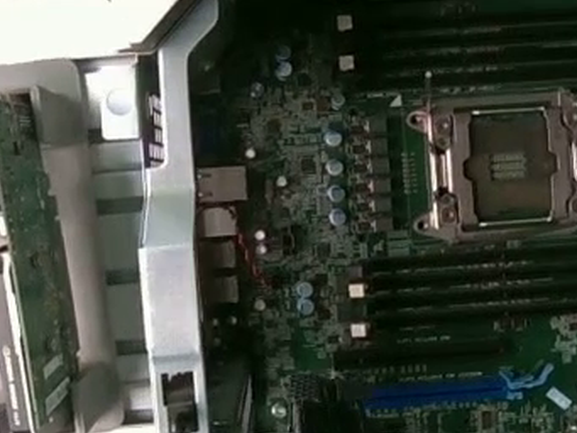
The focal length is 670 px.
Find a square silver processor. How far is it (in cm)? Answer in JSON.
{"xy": [506, 156], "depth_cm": 35.1}
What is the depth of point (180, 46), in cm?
21.7
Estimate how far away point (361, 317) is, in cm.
34.0
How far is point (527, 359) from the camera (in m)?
0.356
